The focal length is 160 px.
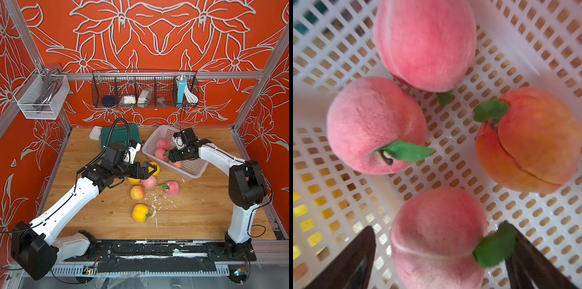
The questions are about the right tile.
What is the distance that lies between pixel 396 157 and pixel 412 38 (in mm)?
72

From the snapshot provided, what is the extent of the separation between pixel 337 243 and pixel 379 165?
57 millimetres

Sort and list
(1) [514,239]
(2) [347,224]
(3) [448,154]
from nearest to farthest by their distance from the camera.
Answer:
(1) [514,239], (2) [347,224], (3) [448,154]

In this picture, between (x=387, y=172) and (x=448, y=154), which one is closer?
(x=387, y=172)

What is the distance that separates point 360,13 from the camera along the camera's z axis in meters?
0.130

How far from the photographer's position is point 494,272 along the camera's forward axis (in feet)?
0.518

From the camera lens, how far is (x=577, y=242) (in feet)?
0.480

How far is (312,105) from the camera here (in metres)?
0.158

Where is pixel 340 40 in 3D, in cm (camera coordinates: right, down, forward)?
(-8.1, -8.1, 13.6)

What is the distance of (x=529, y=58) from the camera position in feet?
0.512

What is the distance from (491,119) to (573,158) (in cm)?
5.3

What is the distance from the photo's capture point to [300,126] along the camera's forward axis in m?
0.145

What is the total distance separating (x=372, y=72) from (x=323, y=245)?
147 mm

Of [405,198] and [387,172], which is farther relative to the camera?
[405,198]

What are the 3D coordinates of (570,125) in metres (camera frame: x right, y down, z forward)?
(0.079, -0.010, 0.095)

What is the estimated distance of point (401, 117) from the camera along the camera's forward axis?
11.5 cm

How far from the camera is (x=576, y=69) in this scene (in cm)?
13.0

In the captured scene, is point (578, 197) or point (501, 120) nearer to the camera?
point (501, 120)

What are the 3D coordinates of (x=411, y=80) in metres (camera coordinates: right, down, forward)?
(-0.019, -0.044, 0.120)

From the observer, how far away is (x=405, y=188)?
0.178 meters

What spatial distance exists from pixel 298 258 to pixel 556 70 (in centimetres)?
22.9

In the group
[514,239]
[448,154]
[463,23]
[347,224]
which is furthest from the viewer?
[448,154]

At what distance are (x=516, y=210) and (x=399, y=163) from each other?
119mm
